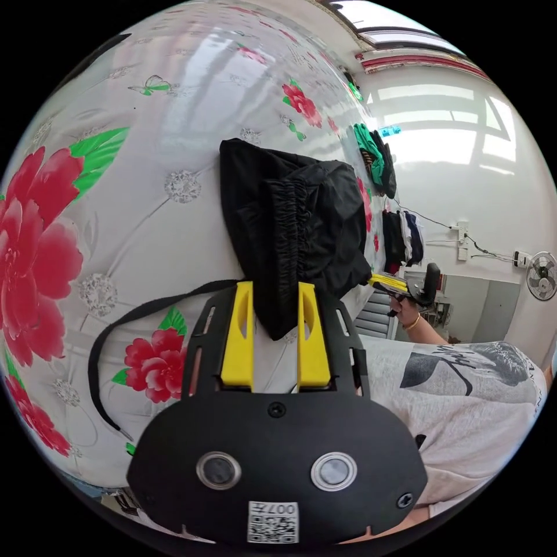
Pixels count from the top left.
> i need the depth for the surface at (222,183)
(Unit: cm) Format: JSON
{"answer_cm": 16.3}
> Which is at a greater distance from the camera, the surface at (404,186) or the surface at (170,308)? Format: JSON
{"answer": "surface at (404,186)"}
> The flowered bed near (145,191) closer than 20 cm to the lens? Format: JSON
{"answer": true}
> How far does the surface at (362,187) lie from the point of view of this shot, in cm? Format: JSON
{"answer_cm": 55.1}
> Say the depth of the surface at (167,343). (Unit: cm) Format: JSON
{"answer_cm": 13.8}
